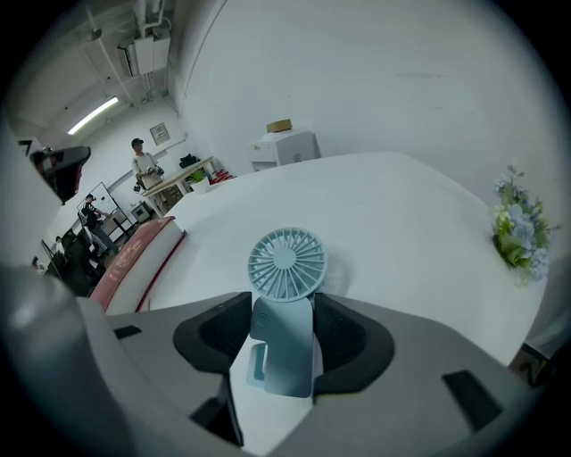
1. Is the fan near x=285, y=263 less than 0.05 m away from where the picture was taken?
nope
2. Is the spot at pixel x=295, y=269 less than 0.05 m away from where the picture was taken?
nope
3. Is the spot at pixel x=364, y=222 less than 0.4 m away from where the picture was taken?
yep
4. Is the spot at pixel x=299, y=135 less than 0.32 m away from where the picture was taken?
nope
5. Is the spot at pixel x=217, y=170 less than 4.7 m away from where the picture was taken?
yep
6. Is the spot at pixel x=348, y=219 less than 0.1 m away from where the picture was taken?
nope
